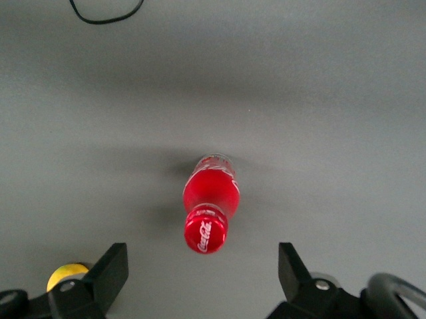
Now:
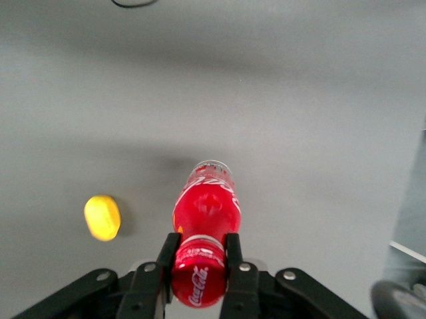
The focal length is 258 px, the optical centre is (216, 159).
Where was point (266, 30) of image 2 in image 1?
[281, 43]
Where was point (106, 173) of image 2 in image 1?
[79, 234]
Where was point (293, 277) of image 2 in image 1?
on the gripper
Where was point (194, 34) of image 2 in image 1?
[185, 53]
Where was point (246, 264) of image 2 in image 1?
on the gripper
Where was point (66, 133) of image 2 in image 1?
[27, 185]
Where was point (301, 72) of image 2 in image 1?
[332, 96]
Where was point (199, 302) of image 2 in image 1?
moved
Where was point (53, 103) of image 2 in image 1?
[9, 148]
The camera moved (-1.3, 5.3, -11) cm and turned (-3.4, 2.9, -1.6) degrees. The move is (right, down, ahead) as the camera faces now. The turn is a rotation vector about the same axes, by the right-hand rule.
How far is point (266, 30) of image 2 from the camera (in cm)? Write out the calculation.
Same point in image 1: (281, 43)
Lens distortion: small
Corrected for the turn = (281, 43) rotated by (3.4, -2.9, 1.6) degrees = (272, 27)
Disparity in x = 272 - 266 = 6 px, too small to triangulate
Depth by eye ≈ 41.1 cm
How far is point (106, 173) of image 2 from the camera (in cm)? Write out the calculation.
Same point in image 1: (79, 234)
Lens distortion: small
Corrected for the turn = (79, 234) rotated by (3.4, -2.9, 1.6) degrees = (62, 215)
Disparity in x = 62 - 106 = -44 px
Pixels from centre = 62 - 216 = -154 px
Depth = (focal length · move right - pixels from centre · move ahead) / disparity = (258 · (-1.3) - (-154) · (-11)) / (-44) = (-335.4 - 1694) / (-44) = -2029.4 / (-44) = 46.1 cm
